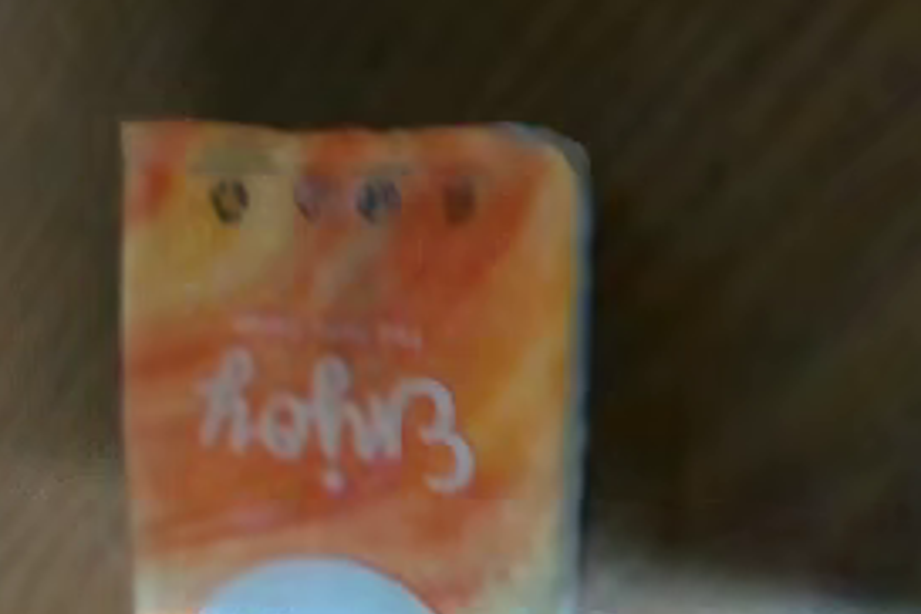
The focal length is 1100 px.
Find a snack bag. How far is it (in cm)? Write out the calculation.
Location: (352, 261)
Opposite edges: (125, 447), (577, 457)
Apparent size = sqrt((577 - 125)^2 + (457 - 447)^2) = 452 px
Real size ≈ 5.4 cm
Distance from the camera = focal length * real size / apparent size = 1100 * 5.4 / 452 = 13.1 cm
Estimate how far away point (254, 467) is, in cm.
12.7
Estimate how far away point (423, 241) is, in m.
0.117
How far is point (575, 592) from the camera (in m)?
0.132
